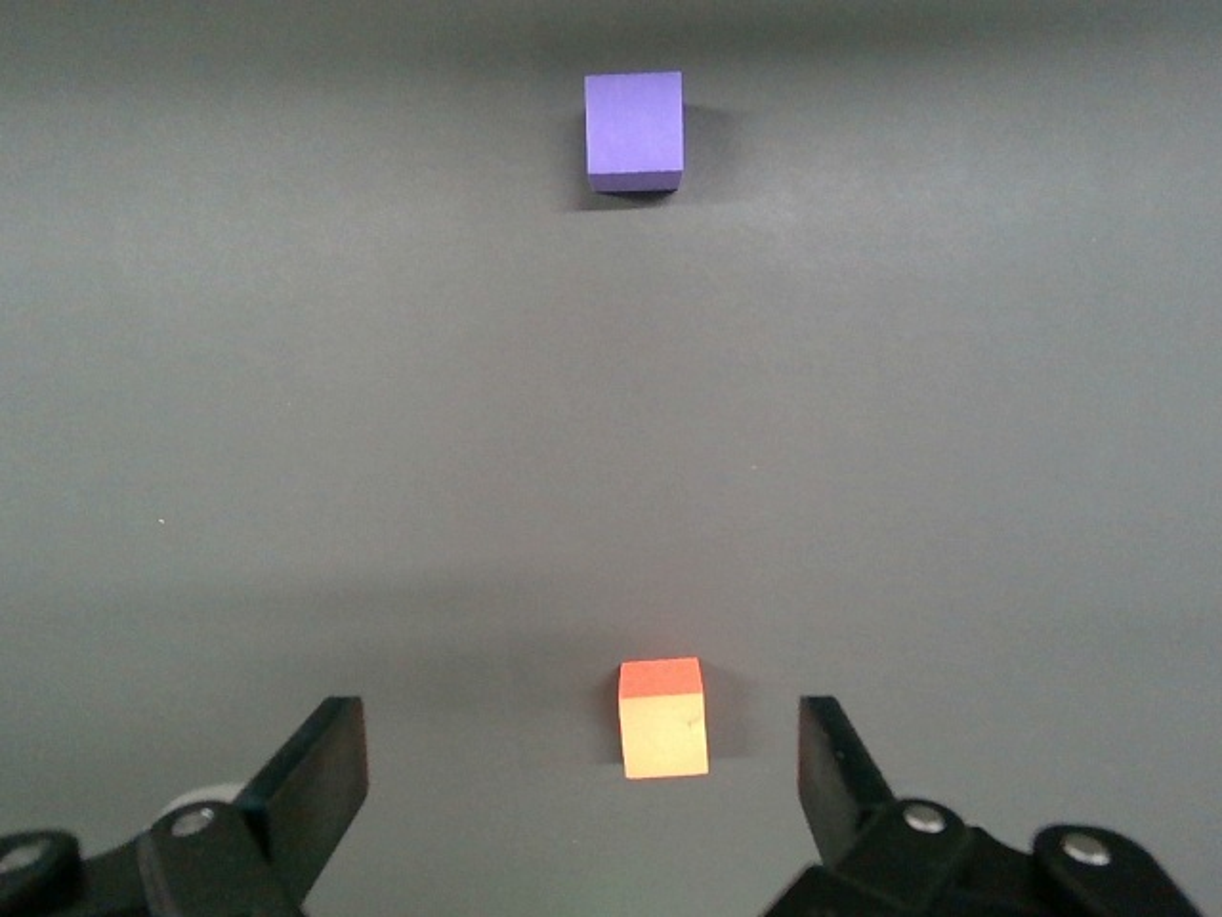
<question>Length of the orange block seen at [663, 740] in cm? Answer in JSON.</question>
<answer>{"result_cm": 8}</answer>
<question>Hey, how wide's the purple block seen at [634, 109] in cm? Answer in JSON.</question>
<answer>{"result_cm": 6}</answer>
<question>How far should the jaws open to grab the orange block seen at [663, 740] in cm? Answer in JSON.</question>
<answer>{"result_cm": 6}</answer>
